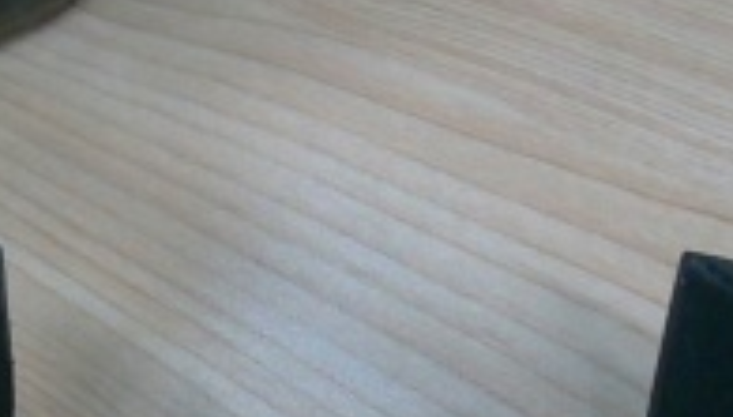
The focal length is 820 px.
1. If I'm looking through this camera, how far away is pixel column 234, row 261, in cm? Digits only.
13.7
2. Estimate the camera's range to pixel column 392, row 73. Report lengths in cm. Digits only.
16.6
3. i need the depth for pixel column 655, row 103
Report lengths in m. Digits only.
0.164
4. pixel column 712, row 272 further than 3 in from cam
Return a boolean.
True
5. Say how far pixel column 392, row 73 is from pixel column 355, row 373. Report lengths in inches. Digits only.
2.6
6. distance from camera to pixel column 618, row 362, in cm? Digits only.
12.9
